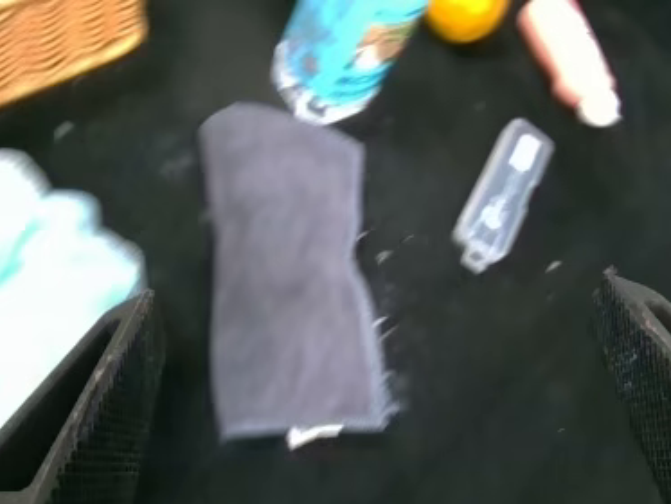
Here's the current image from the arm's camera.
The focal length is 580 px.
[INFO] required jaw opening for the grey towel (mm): 76
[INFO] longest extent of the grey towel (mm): 172
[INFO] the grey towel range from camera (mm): 287
